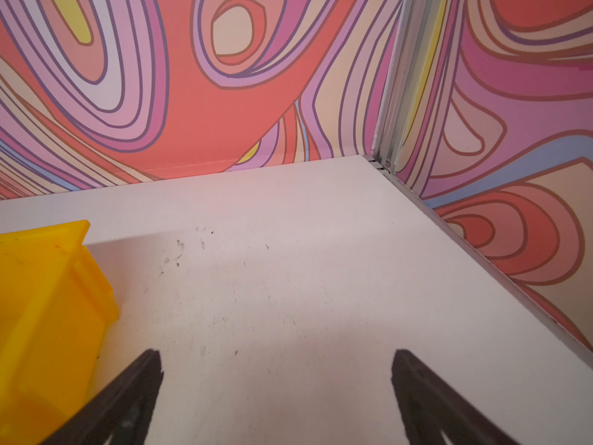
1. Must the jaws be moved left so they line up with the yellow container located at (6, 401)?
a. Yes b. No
a
